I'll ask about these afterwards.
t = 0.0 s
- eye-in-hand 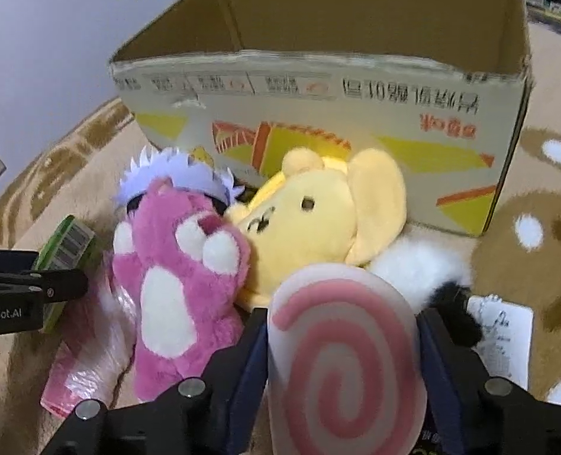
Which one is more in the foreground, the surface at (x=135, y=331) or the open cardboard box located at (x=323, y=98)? Between the surface at (x=135, y=331) and the open cardboard box located at (x=323, y=98), the lens is nearest to the open cardboard box located at (x=323, y=98).
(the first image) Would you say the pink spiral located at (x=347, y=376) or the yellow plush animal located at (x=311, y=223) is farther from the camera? Comparing how far the pink spiral located at (x=347, y=376) and the yellow plush animal located at (x=311, y=223) are from the camera, the farther is the yellow plush animal.
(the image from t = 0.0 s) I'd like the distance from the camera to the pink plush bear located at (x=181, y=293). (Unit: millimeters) The camera is separated from the pink plush bear located at (x=181, y=293) by 165 mm.
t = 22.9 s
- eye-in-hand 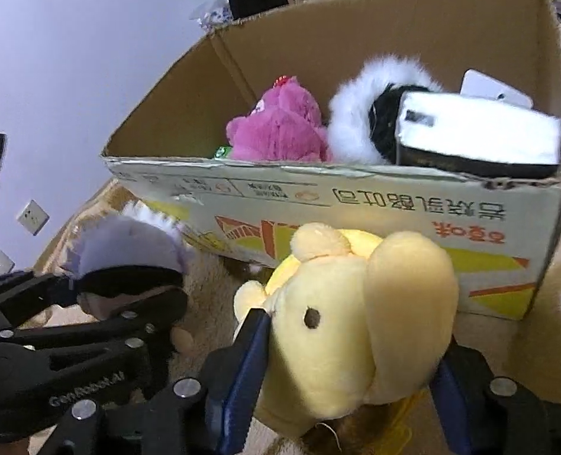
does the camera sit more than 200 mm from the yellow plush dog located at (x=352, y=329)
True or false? false
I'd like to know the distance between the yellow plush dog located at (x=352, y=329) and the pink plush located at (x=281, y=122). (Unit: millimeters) Between the yellow plush dog located at (x=352, y=329) and the pink plush located at (x=281, y=122), the distance is 147 mm.
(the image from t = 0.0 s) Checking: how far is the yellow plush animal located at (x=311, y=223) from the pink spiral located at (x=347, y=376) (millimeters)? The vector from the yellow plush animal located at (x=311, y=223) to the pink spiral located at (x=347, y=376) has a length of 76 mm.
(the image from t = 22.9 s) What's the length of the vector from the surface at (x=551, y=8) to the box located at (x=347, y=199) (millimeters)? In the real scene, the surface at (x=551, y=8) and the box located at (x=347, y=199) are separated by 135 mm, point to point.
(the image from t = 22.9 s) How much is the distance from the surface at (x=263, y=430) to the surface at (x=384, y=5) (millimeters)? The distance of the surface at (x=263, y=430) from the surface at (x=384, y=5) is about 256 mm.
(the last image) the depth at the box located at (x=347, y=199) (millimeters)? From where the picture was taken, the box located at (x=347, y=199) is about 121 mm away.
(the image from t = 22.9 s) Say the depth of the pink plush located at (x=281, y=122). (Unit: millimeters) Measured from the camera, the pink plush located at (x=281, y=122) is 210 mm away.
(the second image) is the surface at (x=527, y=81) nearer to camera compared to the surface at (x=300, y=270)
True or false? false
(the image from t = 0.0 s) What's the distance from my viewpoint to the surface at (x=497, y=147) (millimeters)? Measured from the camera, the surface at (x=497, y=147) is 132 mm away.
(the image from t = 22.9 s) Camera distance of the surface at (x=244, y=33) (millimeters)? The surface at (x=244, y=33) lies at roughly 254 mm from the camera.
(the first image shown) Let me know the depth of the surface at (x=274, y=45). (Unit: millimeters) The distance from the camera to the surface at (x=274, y=45) is 311 mm.
